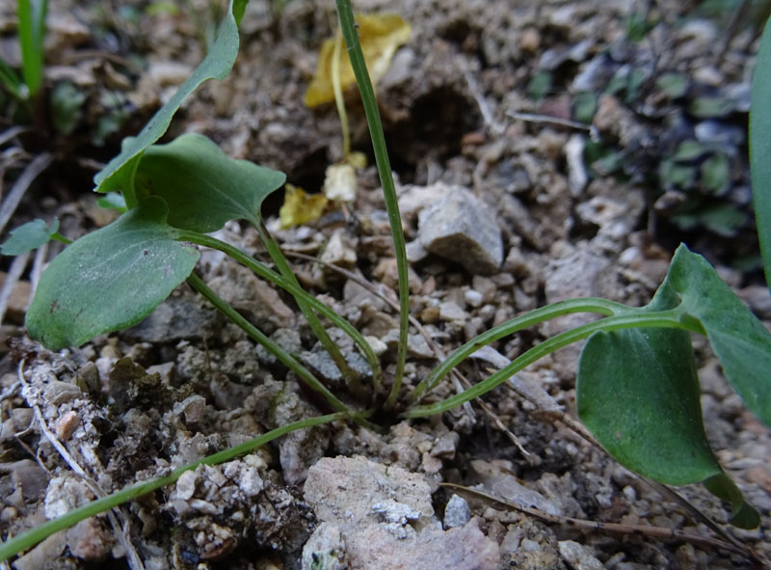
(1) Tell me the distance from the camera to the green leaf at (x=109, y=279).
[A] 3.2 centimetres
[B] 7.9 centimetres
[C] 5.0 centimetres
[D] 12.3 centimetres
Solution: D
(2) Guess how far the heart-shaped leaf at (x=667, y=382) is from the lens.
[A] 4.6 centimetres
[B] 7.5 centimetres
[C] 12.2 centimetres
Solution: C
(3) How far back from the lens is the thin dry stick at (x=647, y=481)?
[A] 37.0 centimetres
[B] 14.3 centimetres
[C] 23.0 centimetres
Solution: B
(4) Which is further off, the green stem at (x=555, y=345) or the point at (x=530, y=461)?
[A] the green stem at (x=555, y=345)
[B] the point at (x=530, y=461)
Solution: B
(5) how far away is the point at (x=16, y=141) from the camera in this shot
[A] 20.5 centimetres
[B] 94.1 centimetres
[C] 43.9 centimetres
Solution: A
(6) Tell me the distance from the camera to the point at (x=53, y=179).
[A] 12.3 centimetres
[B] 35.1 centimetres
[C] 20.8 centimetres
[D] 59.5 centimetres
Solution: C
